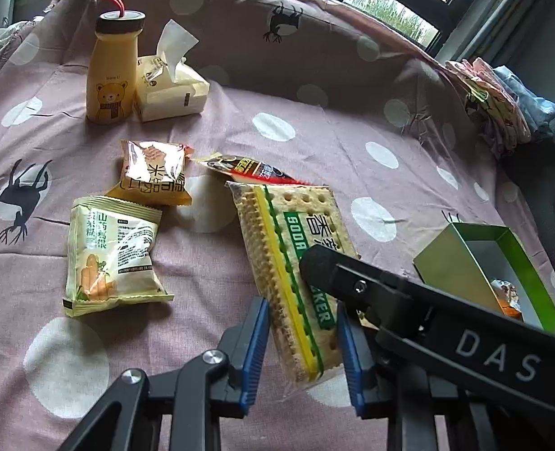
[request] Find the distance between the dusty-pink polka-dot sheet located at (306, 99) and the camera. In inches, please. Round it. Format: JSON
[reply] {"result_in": 20}
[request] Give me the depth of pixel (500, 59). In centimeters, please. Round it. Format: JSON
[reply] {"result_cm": 85}
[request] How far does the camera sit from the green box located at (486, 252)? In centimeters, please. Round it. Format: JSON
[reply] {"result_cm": 36}
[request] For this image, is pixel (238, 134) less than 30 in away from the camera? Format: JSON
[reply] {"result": true}
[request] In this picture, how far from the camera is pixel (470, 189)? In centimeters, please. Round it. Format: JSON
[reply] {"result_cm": 58}
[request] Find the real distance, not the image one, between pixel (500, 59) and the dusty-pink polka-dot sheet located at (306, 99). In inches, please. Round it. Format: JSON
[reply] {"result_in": 49}
